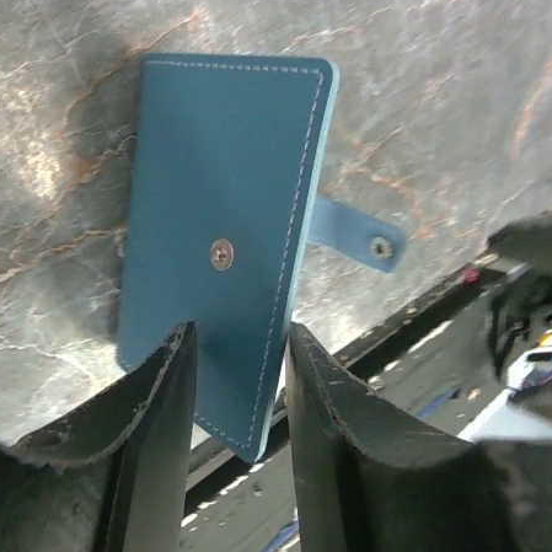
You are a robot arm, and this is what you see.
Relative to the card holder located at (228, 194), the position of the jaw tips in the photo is lower.
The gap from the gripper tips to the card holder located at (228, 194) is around 4 centimeters.
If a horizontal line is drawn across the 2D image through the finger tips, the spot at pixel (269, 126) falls above it.
